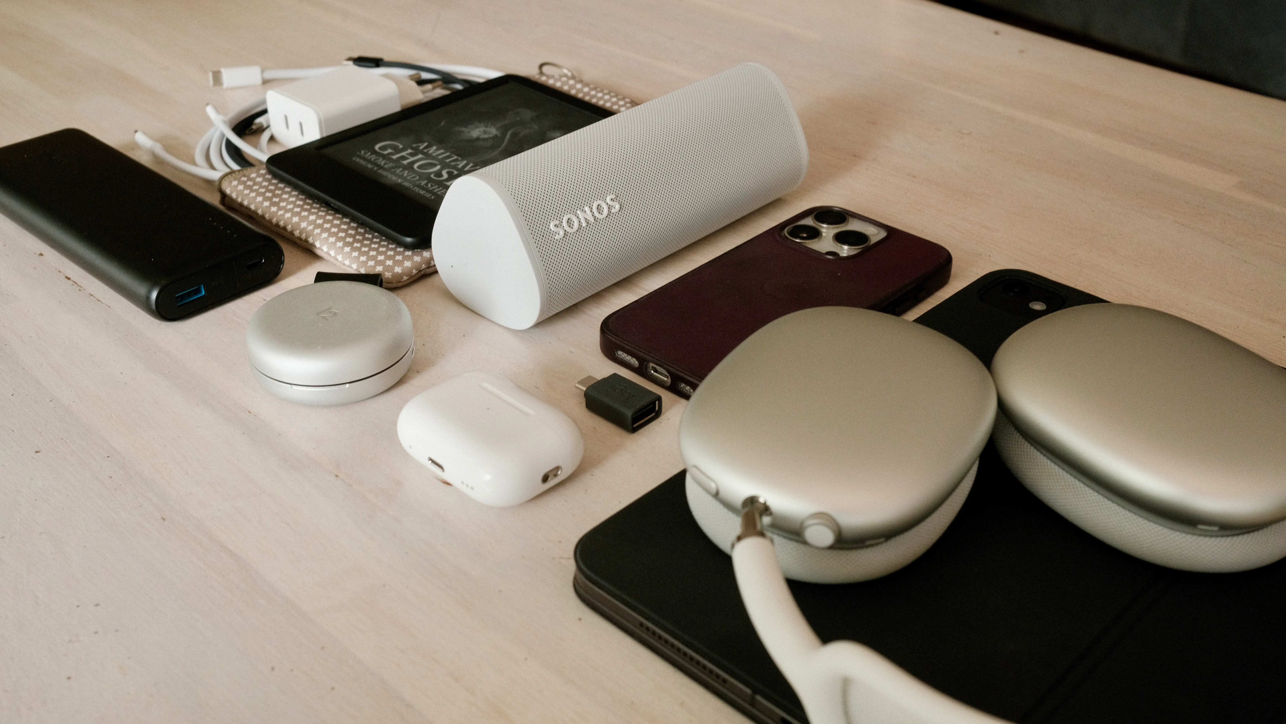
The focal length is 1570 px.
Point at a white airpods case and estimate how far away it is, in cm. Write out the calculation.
Pixel: (490, 438)
Edge pixels: (399, 415), (579, 461)
Span in pixels = √((579 - 399)² + (461 - 415)²) = 186 px
Actual span ≈ 5.6 cm
Depth = focal length · actual span / span in pixels = 1570 · 5.6 / 186 = 47.3 cm
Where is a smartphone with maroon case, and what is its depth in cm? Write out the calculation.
Pixel: (769, 291)
Edge pixels: (599, 348), (939, 245)
Span in pixels = √((939 - 599)² + (348 - 245)²) = 355 px
Actual span ≈ 12.4 cm
Depth = focal length · actual span / span in pixels = 1570 · 12.4 / 355 = 54.8 cm
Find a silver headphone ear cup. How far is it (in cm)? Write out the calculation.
Pixel: (833, 558)
Edge pixels: (702, 530), (936, 540)
Span in pixels = √((936 - 702)² + (540 - 530)²) = 234 px
Actual span ≈ 6.3 cm
Depth = focal length · actual span / span in pixels = 1570 · 6.3 / 234 = 42.3 cm
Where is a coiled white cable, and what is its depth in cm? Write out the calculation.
Pixel: (224, 124)
Edge pixels: (157, 157), (502, 72)
Span in pixels = √((502 - 157)² + (157 - 72)²) = 355 px
Actual span ≈ 14.9 cm
Depth = focal length · actual span / span in pixels = 1570 · 14.9 / 355 = 65.9 cm
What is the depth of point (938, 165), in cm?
66.3
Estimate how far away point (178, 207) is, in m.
0.58
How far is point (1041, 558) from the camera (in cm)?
44.3
